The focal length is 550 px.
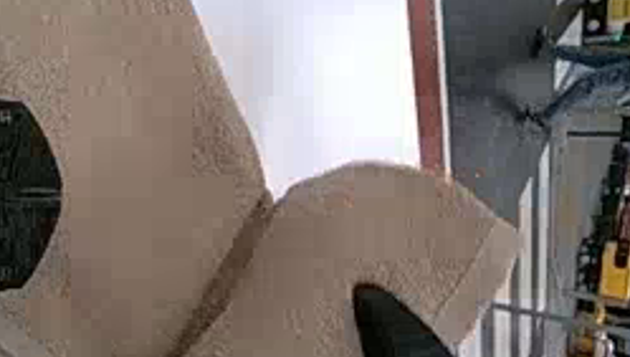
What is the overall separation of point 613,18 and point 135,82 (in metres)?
9.378

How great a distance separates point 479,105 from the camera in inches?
160.22

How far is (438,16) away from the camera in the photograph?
3236mm

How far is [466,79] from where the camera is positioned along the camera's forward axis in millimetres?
3789

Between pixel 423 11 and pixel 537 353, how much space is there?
5.426 meters

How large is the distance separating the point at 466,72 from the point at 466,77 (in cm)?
3.3

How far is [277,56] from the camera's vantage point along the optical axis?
0.382m

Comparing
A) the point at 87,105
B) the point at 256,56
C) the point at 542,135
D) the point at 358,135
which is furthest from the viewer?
the point at 542,135

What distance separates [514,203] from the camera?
529.6 cm

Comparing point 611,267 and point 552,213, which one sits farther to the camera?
point 611,267

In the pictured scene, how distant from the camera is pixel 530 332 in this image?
643.8cm

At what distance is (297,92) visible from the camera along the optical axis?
406mm

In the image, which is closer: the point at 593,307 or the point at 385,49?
the point at 385,49

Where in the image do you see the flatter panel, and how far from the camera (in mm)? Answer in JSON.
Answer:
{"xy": [125, 72], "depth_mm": 259}

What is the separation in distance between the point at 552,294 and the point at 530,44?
370.0cm

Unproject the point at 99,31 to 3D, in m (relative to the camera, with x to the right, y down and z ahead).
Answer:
(-0.101, -0.069, 0.248)

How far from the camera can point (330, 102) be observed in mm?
449

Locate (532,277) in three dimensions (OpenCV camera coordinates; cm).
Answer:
(233.8, 108.2, 627.8)
